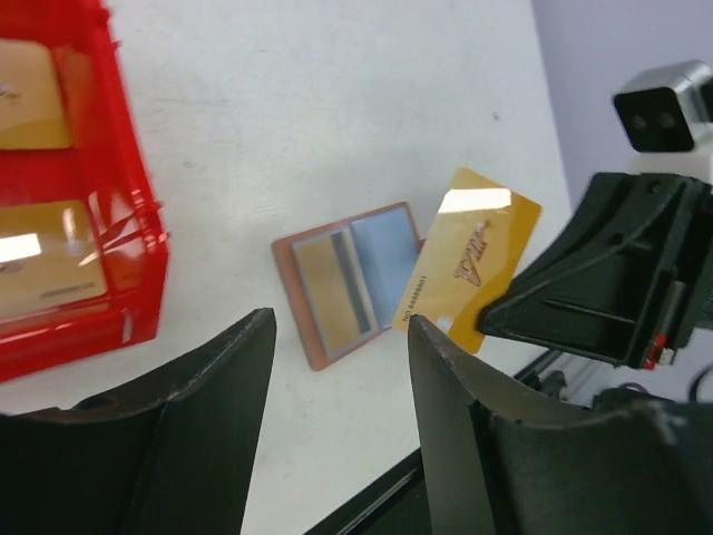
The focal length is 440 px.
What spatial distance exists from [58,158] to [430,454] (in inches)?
9.49

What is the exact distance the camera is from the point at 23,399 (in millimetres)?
216

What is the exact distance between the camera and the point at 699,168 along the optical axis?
0.752 ft

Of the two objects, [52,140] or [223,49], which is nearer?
[52,140]

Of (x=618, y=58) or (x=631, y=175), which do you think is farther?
(x=618, y=58)

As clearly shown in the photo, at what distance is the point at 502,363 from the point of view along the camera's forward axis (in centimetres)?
51.2

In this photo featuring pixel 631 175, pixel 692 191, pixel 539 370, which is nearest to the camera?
pixel 692 191

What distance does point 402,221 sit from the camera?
41.8 centimetres

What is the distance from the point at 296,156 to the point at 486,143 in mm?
291

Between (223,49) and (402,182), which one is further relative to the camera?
(402,182)

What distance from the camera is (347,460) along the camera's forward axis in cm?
34.7

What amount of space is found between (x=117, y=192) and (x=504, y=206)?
183mm

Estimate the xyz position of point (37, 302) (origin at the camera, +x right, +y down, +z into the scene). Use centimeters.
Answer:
(-16.4, 1.6, 22.4)

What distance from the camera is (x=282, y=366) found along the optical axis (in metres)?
0.317

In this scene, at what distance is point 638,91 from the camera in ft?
0.766

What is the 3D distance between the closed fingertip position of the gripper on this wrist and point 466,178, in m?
0.103

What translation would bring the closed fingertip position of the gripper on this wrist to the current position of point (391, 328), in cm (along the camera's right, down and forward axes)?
(3.8, 3.3, 24.5)

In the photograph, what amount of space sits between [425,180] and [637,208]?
0.248m

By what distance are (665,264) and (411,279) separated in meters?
0.128

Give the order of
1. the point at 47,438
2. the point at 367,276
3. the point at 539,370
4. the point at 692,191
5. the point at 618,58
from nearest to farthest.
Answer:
the point at 47,438, the point at 692,191, the point at 367,276, the point at 539,370, the point at 618,58

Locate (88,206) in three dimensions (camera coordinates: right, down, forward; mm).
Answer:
(-145, -36, 236)

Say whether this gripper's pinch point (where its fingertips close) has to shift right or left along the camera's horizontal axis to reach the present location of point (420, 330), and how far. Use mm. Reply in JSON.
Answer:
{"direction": "right", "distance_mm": 24}

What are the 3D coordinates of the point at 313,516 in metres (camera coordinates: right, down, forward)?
(-0.030, 0.181, 0.322)

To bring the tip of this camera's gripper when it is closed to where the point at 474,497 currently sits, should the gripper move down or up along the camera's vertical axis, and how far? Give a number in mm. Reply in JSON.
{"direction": "down", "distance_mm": 18}

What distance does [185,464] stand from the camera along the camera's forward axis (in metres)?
0.077

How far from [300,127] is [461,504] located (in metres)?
0.320

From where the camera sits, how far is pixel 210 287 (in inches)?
11.28
